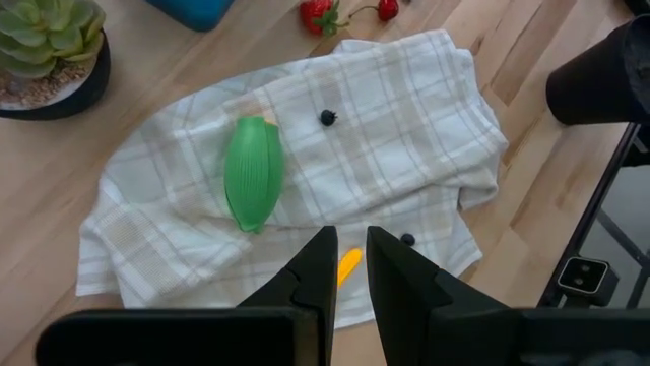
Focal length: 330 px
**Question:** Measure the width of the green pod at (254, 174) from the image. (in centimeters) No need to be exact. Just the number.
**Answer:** 4

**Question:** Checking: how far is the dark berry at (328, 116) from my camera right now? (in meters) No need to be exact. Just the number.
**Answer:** 0.30

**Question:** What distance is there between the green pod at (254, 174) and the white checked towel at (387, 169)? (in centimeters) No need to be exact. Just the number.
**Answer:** 15

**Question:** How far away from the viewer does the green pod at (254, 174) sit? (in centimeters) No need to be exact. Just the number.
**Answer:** 25

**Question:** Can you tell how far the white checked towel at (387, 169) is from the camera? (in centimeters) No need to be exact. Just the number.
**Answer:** 33

